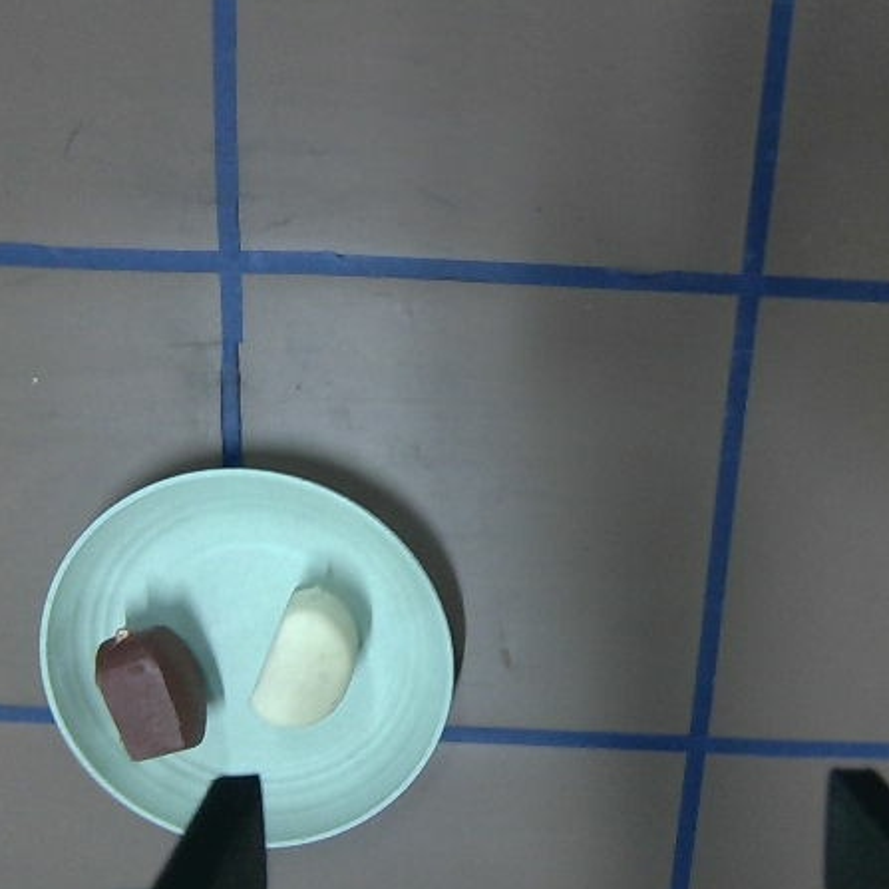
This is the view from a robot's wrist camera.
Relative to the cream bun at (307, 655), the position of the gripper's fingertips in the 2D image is lower.
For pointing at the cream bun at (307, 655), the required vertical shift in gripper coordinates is down.
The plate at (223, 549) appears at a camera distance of 45.2 cm.
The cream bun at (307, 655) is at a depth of 42.4 cm.
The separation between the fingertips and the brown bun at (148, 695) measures 31.4 cm.
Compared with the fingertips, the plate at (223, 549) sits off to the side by 13.2 cm to the left.
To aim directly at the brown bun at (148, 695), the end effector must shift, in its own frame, down.
